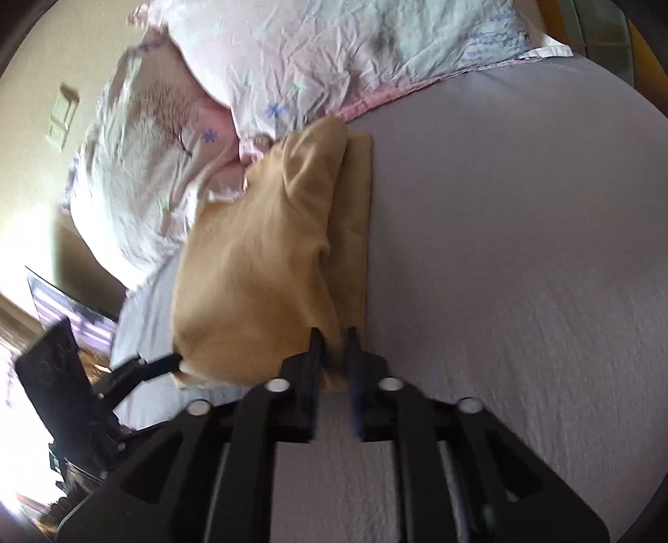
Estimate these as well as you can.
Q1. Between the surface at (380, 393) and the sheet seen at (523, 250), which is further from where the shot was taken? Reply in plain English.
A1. The farther one is the sheet seen at (523, 250).

